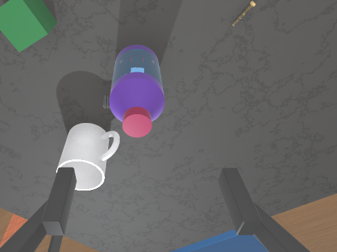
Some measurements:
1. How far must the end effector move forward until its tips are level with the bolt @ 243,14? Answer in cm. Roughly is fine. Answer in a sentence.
The gripper's remaining advance to be level with the bolt @ 243,14 is 24 centimetres.
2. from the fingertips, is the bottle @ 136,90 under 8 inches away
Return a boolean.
true
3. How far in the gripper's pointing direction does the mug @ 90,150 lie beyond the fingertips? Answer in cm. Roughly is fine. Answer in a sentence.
The approach depth from the fingertips to the mug @ 90,150 is about 19 centimetres.
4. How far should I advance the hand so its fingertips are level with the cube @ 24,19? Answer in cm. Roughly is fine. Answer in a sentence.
The along-axis distance from the fingertips to the cube @ 24,19 works out to 20 centimetres.
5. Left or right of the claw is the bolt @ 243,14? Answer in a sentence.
Relative to my fingers, the bolt @ 243,14 is on my right.
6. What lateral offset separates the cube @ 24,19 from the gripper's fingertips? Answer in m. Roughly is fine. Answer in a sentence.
Relative to the jaws, the side-to-side position of the cube @ 24,19 is 0.13 metres to the left.
